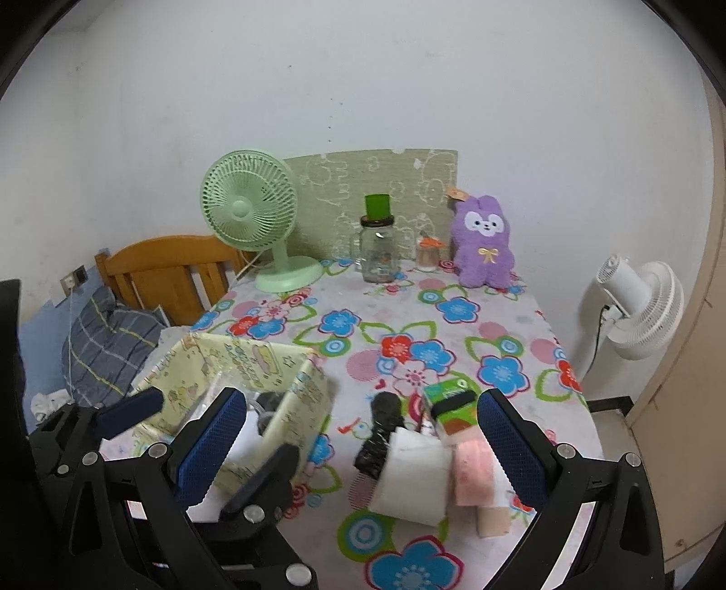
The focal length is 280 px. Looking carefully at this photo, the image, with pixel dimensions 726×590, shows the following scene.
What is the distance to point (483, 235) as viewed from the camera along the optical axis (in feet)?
1.75

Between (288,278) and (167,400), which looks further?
(288,278)

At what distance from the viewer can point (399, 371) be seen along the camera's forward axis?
15.08 inches

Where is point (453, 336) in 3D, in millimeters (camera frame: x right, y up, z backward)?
(150, -42, -434)

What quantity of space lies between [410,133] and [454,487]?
66.4 cm

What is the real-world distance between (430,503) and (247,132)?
833 mm

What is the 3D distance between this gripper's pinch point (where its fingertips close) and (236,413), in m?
0.06

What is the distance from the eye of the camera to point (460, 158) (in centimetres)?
55.4

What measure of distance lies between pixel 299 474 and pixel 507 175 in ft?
2.35

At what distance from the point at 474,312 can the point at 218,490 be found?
0.49 meters

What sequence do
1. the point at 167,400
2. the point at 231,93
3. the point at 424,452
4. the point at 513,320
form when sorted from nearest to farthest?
the point at 424,452
the point at 167,400
the point at 513,320
the point at 231,93

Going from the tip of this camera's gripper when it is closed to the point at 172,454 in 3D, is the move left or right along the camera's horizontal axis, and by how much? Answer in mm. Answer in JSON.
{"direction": "left", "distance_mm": 58}

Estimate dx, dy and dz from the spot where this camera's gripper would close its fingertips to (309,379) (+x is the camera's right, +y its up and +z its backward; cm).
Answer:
(-5.2, -3.1, -13.9)

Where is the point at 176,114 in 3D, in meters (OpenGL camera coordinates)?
(-0.564, 0.601, -0.553)

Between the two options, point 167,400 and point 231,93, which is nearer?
point 167,400

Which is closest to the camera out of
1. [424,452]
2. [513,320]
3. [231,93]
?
[424,452]

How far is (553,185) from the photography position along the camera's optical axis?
52.7 cm

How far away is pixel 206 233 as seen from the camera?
770mm

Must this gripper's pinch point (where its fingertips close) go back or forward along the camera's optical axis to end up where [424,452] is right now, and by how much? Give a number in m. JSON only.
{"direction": "forward", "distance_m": 0.108}

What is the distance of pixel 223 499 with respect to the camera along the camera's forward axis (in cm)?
22.5

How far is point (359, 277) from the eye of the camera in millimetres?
644

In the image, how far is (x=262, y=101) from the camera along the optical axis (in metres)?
0.53

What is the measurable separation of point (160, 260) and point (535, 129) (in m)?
1.22

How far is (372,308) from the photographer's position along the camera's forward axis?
0.53 metres

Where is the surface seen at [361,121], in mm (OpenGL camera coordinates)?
(3, 443, -545)

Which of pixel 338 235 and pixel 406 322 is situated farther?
pixel 338 235

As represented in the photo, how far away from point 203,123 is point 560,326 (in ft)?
4.09
